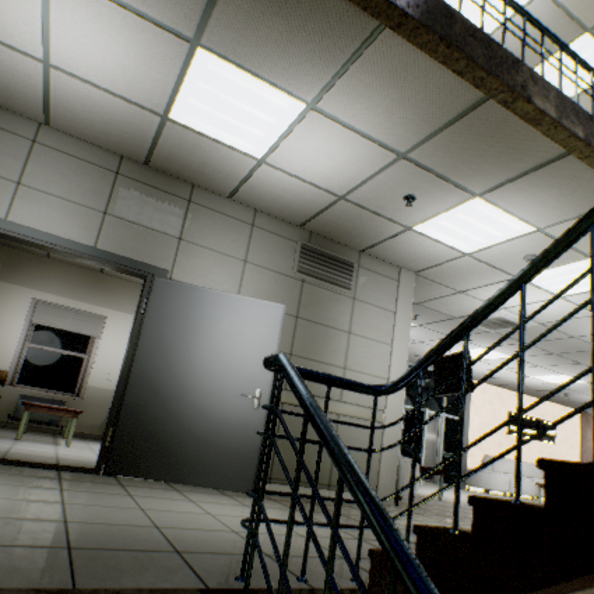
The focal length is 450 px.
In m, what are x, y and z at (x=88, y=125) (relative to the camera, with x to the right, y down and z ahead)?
(-2.08, -1.70, 4.54)

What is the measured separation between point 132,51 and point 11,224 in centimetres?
205

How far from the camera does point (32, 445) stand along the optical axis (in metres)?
5.87

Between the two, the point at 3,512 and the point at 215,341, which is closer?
the point at 3,512

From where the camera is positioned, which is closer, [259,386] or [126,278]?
[259,386]

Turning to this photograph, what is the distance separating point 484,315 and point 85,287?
28.9ft

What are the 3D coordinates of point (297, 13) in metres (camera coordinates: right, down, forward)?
(0.00, -1.85, 3.03)

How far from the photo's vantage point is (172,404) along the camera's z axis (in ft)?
14.7

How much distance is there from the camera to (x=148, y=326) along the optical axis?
4.64m

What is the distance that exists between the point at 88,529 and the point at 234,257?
354cm

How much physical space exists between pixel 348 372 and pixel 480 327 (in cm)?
398

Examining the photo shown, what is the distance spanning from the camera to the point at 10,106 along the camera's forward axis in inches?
176

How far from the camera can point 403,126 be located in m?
3.86

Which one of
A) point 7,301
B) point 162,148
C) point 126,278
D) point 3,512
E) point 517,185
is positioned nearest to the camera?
point 3,512

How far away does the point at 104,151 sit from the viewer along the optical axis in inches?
194

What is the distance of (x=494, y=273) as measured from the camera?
6320 millimetres

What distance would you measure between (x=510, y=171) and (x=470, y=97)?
3.44 ft

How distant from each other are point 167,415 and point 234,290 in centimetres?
165

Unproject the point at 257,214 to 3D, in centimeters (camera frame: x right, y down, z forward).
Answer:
(-49, -102, 568)

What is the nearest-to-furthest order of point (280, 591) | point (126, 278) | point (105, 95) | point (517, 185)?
point (280, 591)
point (105, 95)
point (517, 185)
point (126, 278)

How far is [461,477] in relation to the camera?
6.28ft

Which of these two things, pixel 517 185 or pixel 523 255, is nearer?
pixel 517 185

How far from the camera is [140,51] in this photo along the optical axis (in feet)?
11.6
